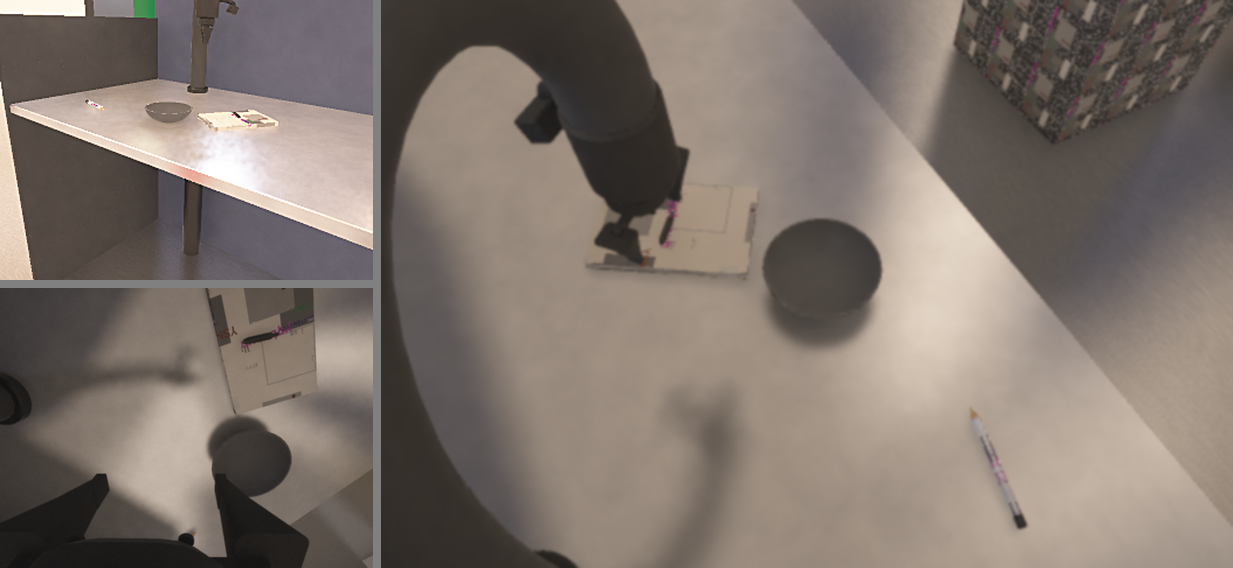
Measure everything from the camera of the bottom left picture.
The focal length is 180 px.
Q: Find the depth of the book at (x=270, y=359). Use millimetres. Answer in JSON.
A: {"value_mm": 278}
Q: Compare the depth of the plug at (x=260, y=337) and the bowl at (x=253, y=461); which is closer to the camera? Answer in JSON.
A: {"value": "plug"}
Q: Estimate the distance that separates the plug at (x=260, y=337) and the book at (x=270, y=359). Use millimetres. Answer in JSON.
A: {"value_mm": 40}
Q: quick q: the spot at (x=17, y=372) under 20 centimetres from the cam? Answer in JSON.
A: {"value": false}
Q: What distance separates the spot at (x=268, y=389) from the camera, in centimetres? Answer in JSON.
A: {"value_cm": 29.6}
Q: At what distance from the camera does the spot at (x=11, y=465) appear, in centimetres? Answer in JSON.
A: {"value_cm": 36.4}
